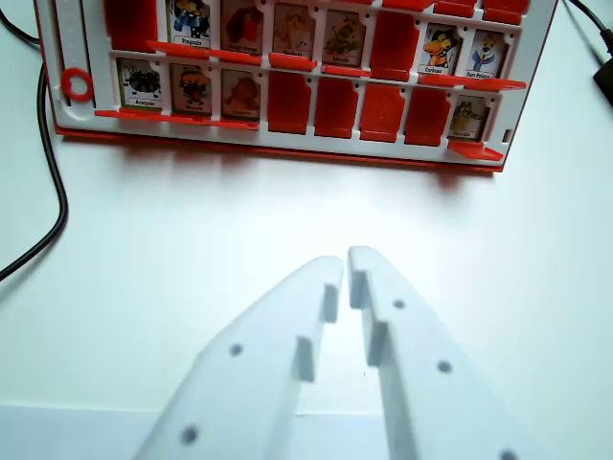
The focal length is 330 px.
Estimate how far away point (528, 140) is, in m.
0.270
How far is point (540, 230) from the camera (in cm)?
23.7
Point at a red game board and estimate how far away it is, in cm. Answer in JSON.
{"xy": [287, 67], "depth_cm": 20.5}
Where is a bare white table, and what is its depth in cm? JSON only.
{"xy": [192, 240], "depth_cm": 20.6}
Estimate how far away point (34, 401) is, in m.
0.163
